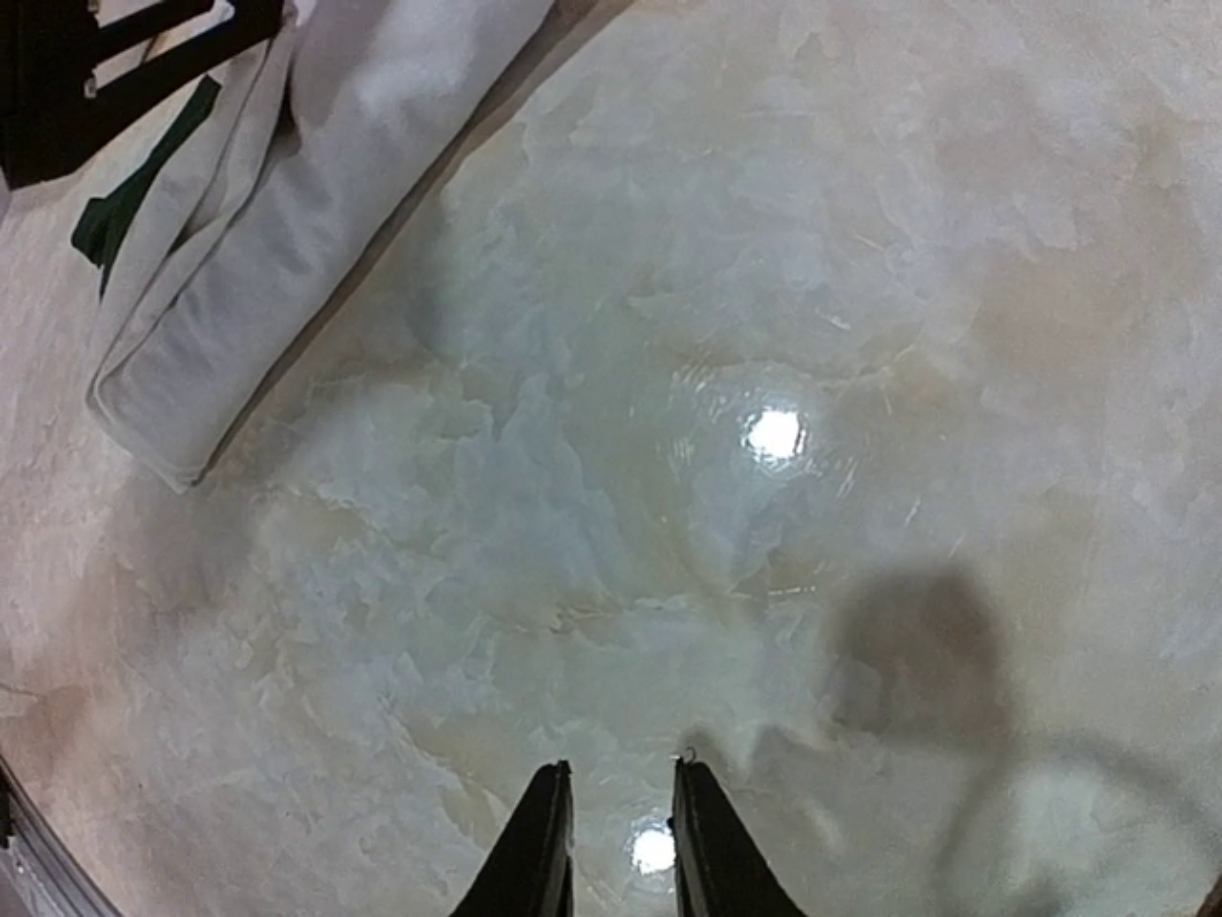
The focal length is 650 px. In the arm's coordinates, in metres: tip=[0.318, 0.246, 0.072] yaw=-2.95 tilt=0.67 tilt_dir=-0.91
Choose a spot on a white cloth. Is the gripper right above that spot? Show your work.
White cloth: at (252, 228)
Where the gripper would land: (708, 706)
Error right in the image ~ -0.134 m
Error up in the image ~ 0.144 m
Image right, in the arm's axes = (cos(yaw), sin(yaw)) = (cos(-2.95), sin(-2.95)) = (-0.982, -0.190)
Image up, in the arm's axes = (-sin(yaw), cos(yaw)) = (0.190, -0.982)
Move = error right * image right + error up * image up = -0.134 * (-0.982, -0.190) + 0.144 * (0.190, -0.982) = (0.159, -0.116) m
Target = tip + move = (0.318, 0.246) + (0.159, -0.116) = (0.477, 0.130) m
Length of the move = sqrt(0.159**2 + (-0.116)**2) = 0.197 m
Lined up (within 0.02 m)? 0.197 >= 0.02, so no
